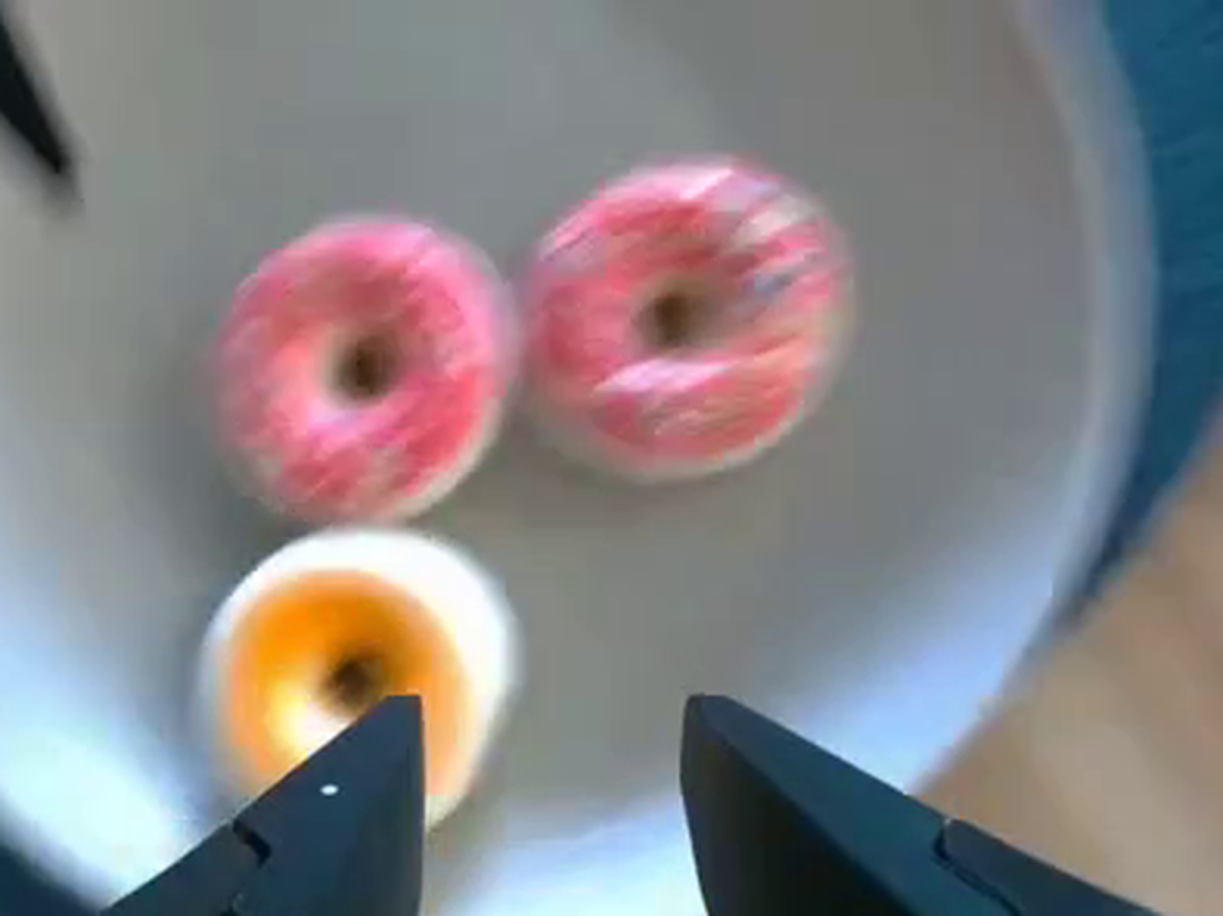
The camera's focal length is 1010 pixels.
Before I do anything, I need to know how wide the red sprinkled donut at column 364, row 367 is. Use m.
0.047 m
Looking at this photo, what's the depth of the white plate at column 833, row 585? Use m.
0.160 m
